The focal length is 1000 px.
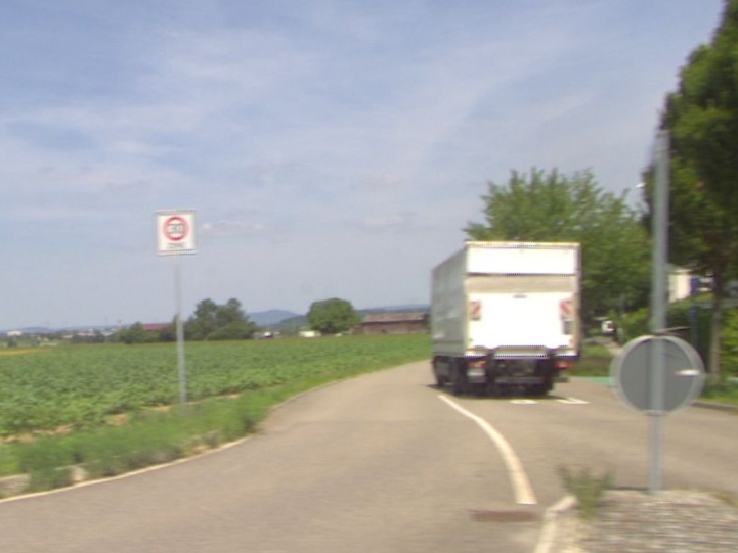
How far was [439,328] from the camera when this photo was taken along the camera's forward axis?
102ft

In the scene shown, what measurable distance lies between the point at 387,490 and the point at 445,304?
19.8 m

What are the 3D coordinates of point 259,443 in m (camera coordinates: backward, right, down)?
(-14.40, -1.56, 2.30)

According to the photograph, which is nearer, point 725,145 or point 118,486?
point 118,486

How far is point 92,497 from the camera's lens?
9196 millimetres

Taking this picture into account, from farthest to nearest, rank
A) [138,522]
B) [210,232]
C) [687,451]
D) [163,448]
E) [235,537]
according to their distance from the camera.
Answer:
[210,232] → [687,451] → [163,448] → [138,522] → [235,537]

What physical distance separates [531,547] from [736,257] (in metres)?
22.7

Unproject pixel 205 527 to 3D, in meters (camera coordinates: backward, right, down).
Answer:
(-7.71, -1.26, 1.89)

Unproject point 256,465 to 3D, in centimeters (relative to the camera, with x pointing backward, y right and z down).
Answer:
(-1177, -131, 213)

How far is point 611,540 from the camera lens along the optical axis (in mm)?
6794

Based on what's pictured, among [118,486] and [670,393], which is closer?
[670,393]

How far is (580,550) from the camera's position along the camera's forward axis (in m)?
6.51

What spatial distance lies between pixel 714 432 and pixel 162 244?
8605 millimetres

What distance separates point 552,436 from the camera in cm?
1535

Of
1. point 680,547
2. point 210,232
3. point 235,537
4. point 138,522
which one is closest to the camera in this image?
point 680,547

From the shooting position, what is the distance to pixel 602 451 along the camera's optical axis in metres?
13.5

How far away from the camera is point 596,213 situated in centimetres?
4064

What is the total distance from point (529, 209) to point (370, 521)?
33.2m

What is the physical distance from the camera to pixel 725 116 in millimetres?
20777

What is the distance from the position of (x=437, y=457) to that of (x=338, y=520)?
451 centimetres

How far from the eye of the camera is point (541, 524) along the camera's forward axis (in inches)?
326

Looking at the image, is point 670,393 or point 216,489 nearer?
point 670,393

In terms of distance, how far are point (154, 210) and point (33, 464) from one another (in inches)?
259
